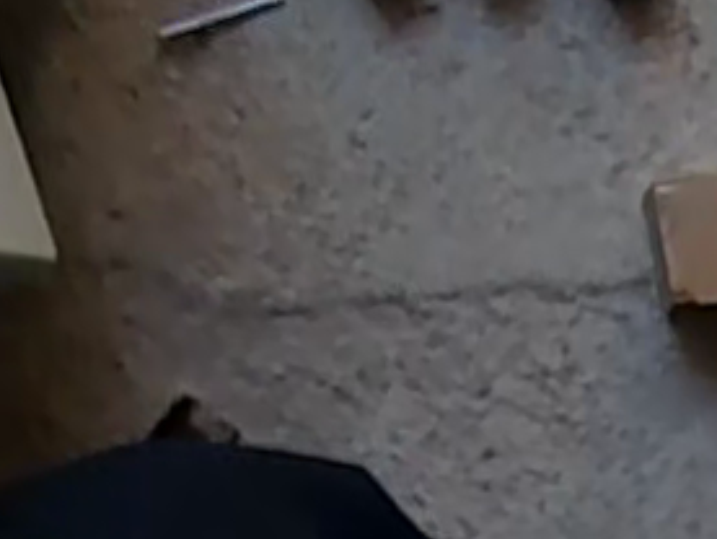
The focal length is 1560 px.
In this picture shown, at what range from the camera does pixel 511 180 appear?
603mm

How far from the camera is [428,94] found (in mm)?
605

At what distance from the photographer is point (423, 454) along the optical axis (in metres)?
0.605

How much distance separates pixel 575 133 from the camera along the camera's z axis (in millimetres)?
603

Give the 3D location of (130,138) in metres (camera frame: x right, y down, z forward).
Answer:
(-0.086, -0.050, 0.612)

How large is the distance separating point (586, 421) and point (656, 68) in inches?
5.51

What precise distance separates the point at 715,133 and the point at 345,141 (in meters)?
0.144

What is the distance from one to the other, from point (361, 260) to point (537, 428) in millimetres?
95

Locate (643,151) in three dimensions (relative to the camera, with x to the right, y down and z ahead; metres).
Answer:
(0.110, -0.046, 0.601)

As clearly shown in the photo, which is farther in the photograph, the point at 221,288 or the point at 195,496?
the point at 221,288

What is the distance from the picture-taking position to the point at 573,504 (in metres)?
0.605

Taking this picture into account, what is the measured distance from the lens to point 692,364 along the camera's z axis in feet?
1.964

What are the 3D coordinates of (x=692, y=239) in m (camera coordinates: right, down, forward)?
(0.122, -0.011, 0.565)

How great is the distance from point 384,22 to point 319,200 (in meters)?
0.073

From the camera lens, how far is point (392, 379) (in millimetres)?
605

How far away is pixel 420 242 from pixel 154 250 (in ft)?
0.335

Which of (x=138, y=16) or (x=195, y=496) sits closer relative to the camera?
(x=195, y=496)

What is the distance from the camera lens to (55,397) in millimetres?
620

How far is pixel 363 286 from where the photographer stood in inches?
23.88

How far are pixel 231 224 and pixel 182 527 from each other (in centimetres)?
23.9

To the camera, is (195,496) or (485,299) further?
(485,299)
